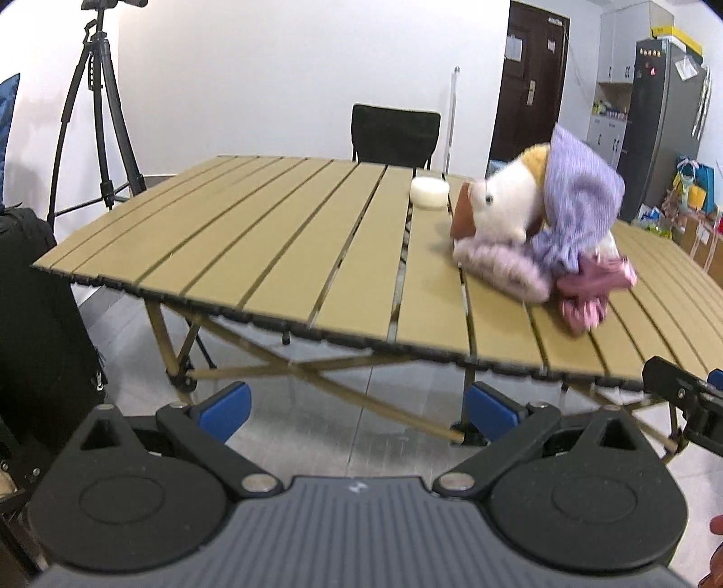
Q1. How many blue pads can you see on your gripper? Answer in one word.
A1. Two

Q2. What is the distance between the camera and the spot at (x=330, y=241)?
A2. Looks like 36.4 cm.

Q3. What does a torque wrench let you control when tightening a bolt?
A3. How much torque is applied

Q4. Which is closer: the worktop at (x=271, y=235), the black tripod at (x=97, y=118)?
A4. Closer: the worktop

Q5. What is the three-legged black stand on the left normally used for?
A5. Holding a camera steady

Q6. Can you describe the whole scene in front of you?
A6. A tan slatted folding table stands in a white-walled room with a pale tiled floor. A small white object and a pile of soft items in white, purple and pink sit on top of it. Behind it are a black chair, a dark brown door and a tall grey fridge-like cabinet.

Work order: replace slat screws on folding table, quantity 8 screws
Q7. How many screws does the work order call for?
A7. 8 screws

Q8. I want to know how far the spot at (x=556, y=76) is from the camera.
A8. That's 290.1 cm.

